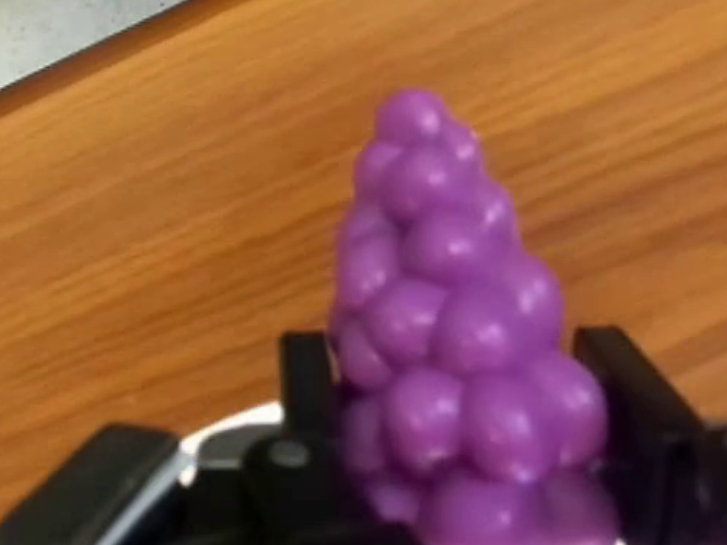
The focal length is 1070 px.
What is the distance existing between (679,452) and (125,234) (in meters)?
0.19

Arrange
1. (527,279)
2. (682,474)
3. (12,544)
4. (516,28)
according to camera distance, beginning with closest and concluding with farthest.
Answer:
(12,544), (682,474), (527,279), (516,28)

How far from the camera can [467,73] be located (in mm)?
287

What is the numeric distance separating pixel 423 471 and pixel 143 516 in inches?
1.89

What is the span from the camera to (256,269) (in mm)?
296

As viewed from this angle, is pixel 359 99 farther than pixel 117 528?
Yes

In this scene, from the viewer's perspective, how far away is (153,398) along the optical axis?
11.91 inches

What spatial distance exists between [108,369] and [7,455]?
0.04 metres

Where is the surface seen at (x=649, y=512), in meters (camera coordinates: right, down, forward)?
(0.037, 0.031, 0.142)

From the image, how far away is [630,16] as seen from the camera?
0.29 meters

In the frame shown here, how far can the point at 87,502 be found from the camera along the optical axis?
0.11 meters

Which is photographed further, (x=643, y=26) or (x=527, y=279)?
(x=643, y=26)

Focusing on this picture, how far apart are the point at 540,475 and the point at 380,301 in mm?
34

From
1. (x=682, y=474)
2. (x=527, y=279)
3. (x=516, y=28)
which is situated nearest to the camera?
(x=682, y=474)

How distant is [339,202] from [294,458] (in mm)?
174

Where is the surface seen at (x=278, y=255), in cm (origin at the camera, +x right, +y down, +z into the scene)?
(-2.4, -0.5, 29.5)

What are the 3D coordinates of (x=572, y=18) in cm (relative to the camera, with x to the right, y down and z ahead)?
(5.4, -6.7, 28.5)

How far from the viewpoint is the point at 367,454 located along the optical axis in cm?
15.0

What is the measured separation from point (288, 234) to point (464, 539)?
16.4 cm

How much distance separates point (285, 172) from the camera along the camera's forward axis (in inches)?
11.43

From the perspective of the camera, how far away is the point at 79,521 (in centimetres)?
10.8

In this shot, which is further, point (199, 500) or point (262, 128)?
point (262, 128)

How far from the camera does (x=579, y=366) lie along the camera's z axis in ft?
0.52
